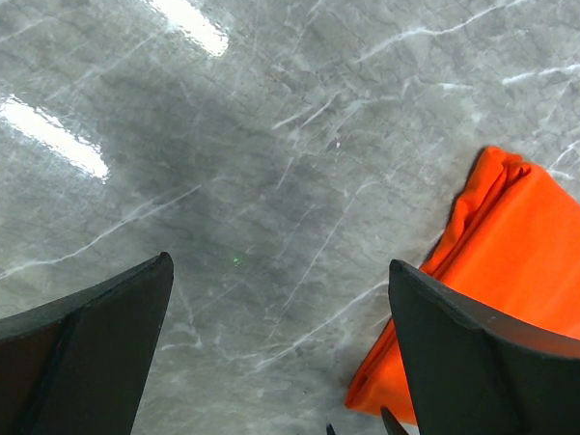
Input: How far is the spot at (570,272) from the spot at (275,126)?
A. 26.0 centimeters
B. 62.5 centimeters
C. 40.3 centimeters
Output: A
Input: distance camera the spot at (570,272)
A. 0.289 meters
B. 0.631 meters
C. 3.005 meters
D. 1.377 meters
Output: A
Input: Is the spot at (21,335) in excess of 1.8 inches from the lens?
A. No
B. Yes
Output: B
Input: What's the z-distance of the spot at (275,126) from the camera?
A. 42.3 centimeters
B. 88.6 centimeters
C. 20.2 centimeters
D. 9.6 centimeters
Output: C
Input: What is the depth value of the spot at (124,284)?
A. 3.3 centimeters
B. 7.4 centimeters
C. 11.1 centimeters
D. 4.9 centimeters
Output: C
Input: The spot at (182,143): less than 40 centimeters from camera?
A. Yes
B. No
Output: A
